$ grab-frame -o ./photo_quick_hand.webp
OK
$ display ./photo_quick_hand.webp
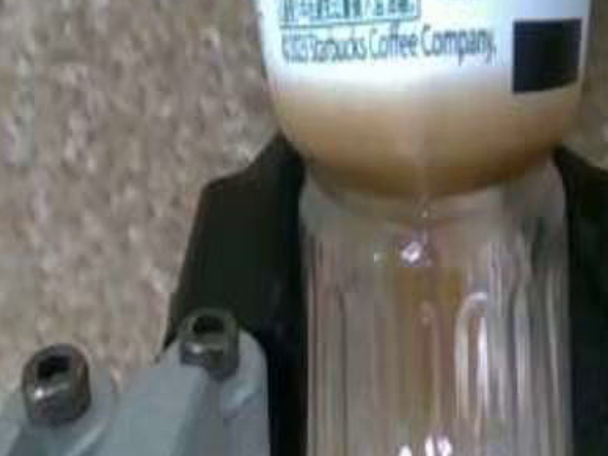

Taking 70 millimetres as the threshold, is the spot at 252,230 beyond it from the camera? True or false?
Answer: true
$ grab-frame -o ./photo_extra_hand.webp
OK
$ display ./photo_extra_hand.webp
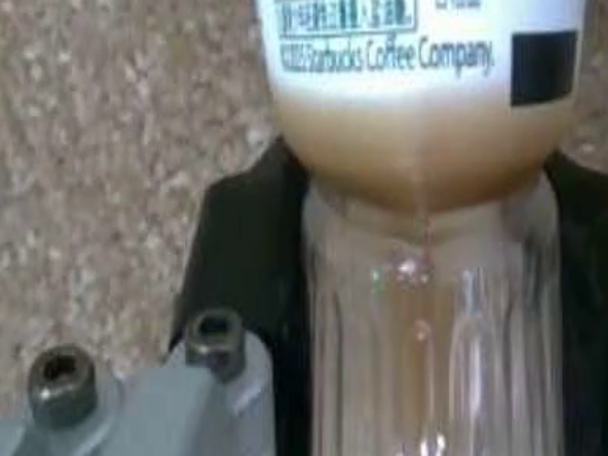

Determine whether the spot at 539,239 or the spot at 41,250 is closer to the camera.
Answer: the spot at 539,239
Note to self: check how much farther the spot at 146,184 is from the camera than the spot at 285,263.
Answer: approx. 52 millimetres
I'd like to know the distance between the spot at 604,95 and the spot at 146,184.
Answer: approx. 89 millimetres
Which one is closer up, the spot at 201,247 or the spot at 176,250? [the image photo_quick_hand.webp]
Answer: the spot at 201,247
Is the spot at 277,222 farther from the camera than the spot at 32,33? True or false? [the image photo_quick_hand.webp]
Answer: false
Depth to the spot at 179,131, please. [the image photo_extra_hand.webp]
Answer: approx. 151 millimetres
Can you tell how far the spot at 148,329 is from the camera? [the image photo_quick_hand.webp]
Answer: approx. 140 millimetres
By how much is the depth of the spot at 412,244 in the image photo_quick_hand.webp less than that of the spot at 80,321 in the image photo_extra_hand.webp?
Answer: 55 millimetres
